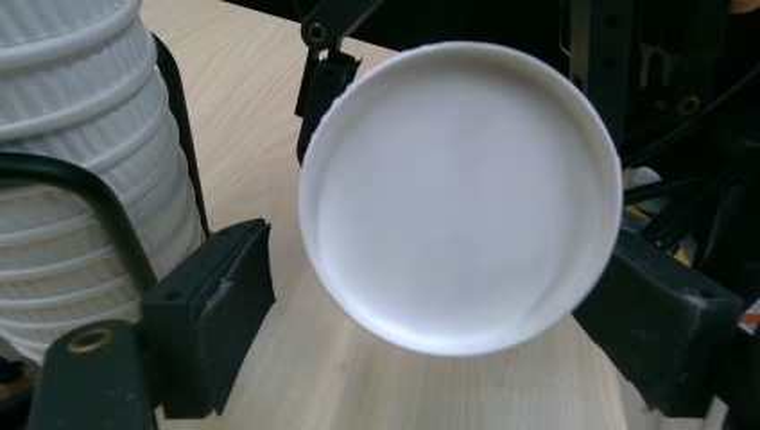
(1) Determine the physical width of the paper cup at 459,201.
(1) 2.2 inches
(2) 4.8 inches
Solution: 1
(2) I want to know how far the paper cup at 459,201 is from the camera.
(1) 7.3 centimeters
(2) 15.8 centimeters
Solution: 1
